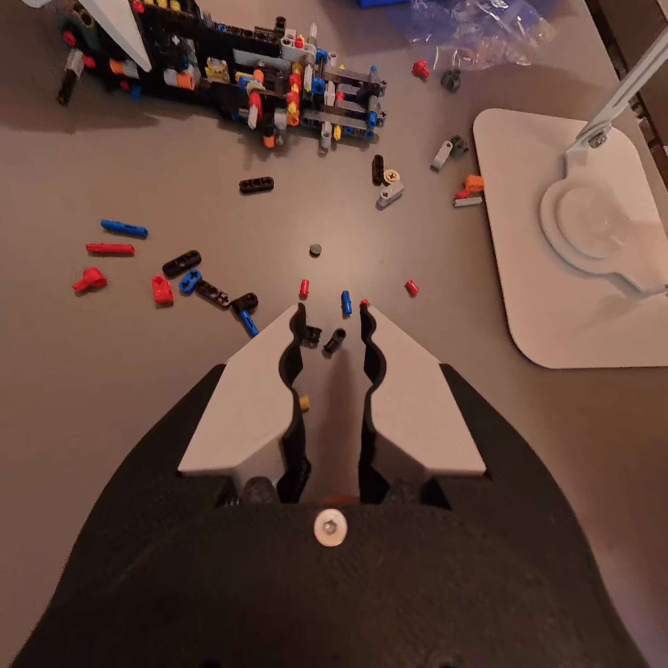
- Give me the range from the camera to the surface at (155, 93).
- Around 19.6cm.
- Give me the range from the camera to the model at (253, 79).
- Around 18.3cm.
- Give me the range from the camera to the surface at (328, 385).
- Around 17.1cm.
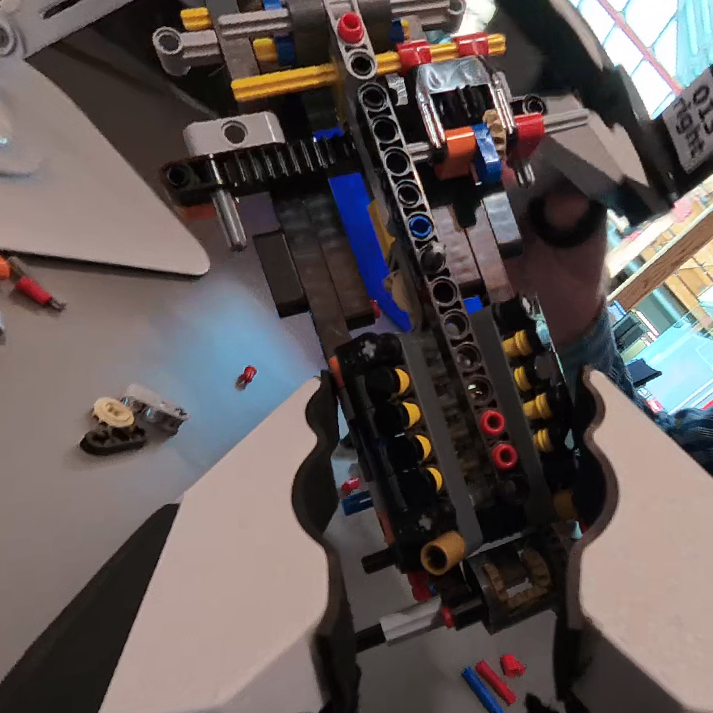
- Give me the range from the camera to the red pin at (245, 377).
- Around 28.5cm.
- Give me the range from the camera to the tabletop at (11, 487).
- Around 16.4cm.
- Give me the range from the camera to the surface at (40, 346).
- Around 21.4cm.
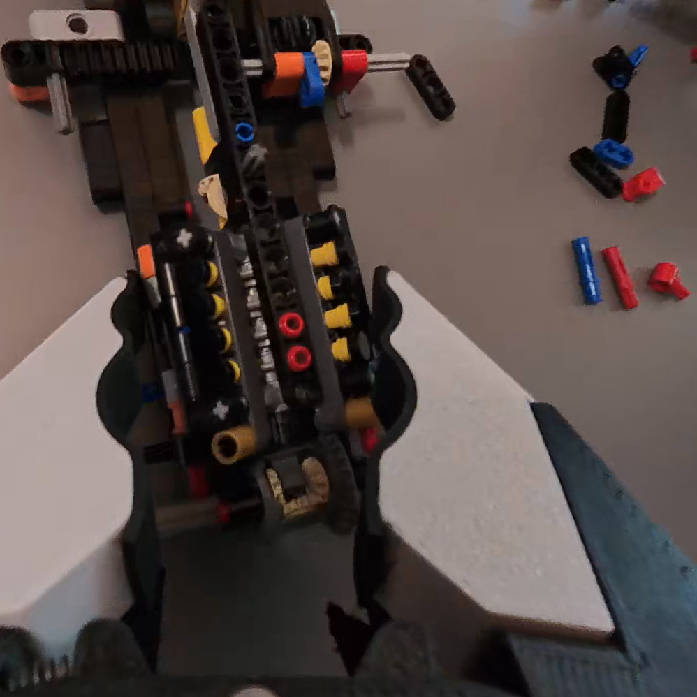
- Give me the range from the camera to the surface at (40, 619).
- Around 5.8cm.
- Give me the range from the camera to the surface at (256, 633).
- Around 15.2cm.
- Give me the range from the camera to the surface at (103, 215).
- Around 14.7cm.
